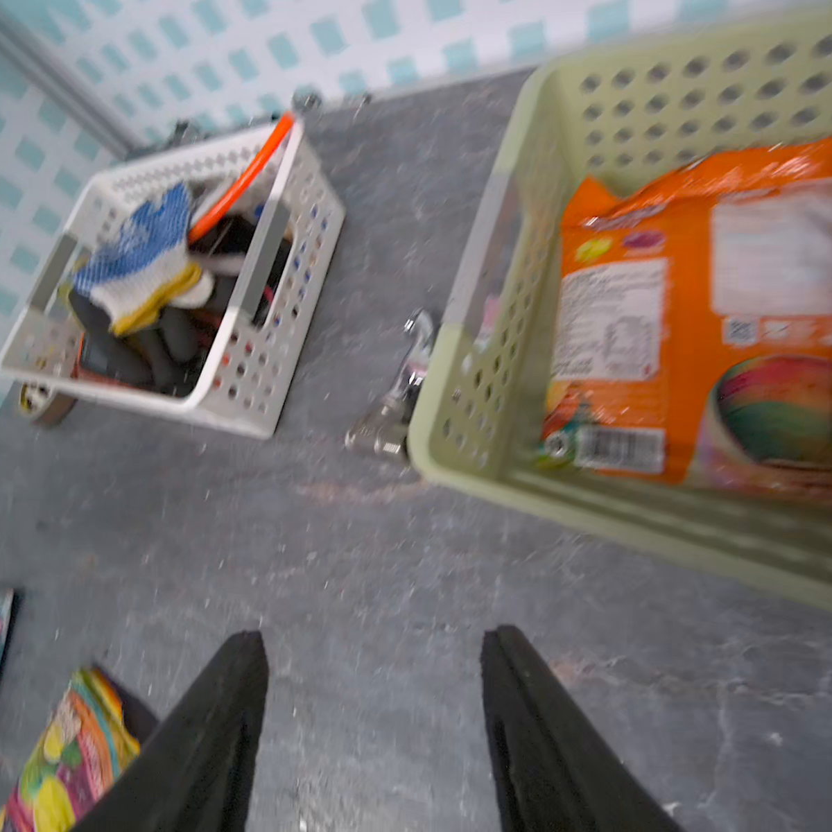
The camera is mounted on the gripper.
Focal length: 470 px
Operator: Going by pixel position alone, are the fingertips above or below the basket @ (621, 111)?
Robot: In the frame, the fingertips are below the basket @ (621, 111).
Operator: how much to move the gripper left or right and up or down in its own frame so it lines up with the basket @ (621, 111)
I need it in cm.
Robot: The sideways and vertical offset from the gripper's axis to the basket @ (621, 111) is 12.9 cm right and 10.7 cm up.
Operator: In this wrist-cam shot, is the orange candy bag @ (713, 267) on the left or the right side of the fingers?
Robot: Right, as far as I can tell.
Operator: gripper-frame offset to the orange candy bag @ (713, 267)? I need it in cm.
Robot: You'd move 15.9 cm right, 4.3 cm up and 16.2 cm forward.
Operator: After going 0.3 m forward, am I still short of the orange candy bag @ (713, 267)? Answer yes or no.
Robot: no
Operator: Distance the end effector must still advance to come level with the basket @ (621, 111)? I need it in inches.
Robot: About 8.8 in, forward only.
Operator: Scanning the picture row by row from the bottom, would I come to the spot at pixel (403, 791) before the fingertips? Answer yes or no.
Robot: Yes.
